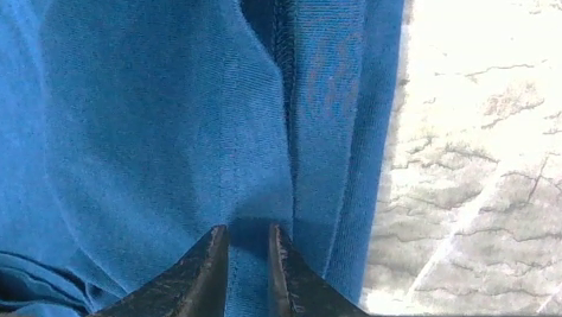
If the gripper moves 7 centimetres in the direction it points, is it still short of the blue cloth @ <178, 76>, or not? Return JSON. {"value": false}
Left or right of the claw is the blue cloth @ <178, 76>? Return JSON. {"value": "left"}
